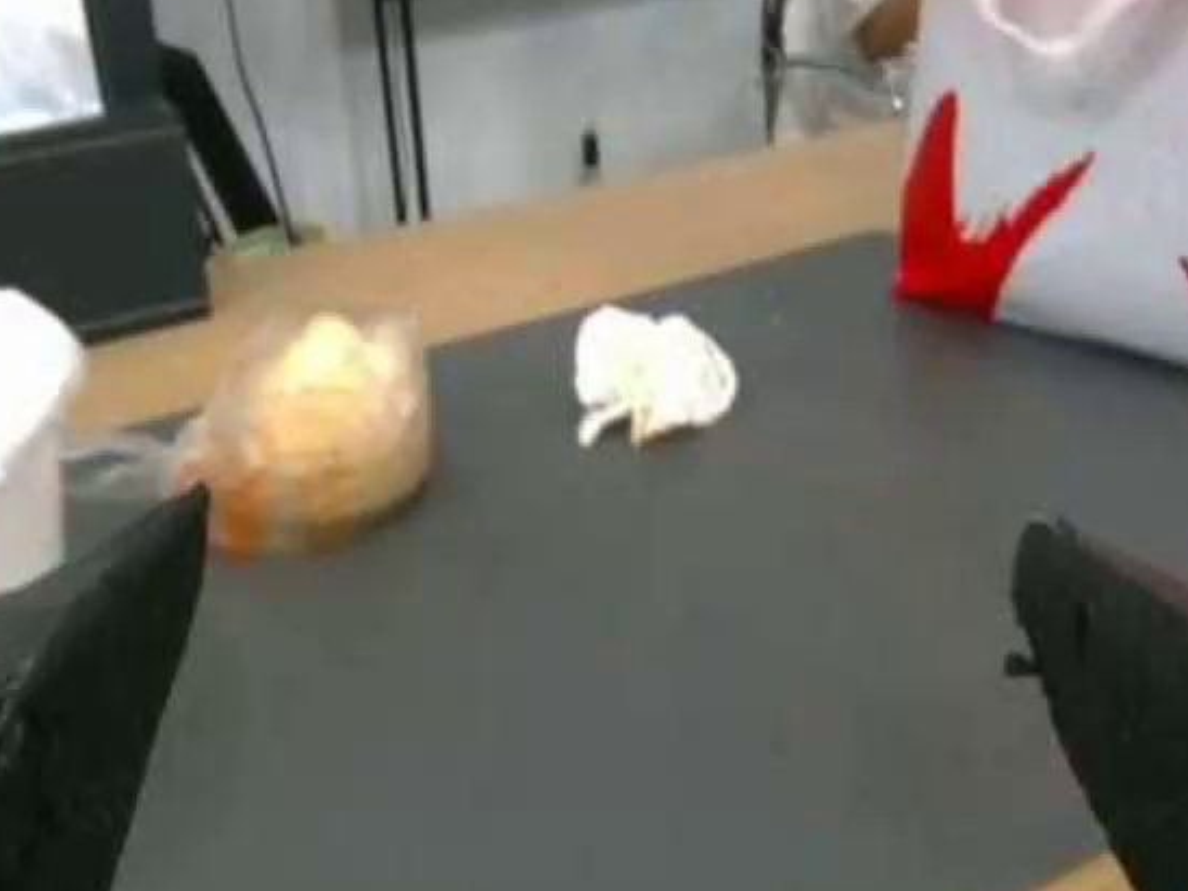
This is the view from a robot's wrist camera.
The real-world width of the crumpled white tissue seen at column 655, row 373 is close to 7.0 centimeters.
